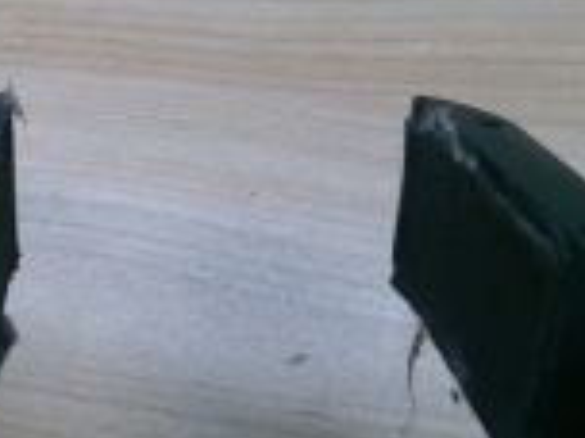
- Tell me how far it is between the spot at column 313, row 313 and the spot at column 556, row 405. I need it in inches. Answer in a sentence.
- The real-world distance between the spot at column 313, row 313 and the spot at column 556, row 405 is approximately 2.5 in.
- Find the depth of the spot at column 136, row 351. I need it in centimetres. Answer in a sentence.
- Looking through the camera, the spot at column 136, row 351 is about 13.5 cm away.
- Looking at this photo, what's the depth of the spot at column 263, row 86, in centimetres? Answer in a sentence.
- The z-distance from the camera to the spot at column 263, row 86 is 16.4 cm.
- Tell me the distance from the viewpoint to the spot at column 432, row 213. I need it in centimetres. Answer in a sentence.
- The spot at column 432, row 213 sits 9.8 cm from the camera.
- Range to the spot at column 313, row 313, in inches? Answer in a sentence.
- Relative to the camera, the spot at column 313, row 313 sits at a depth of 5.6 in.
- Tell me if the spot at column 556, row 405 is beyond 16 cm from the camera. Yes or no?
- no
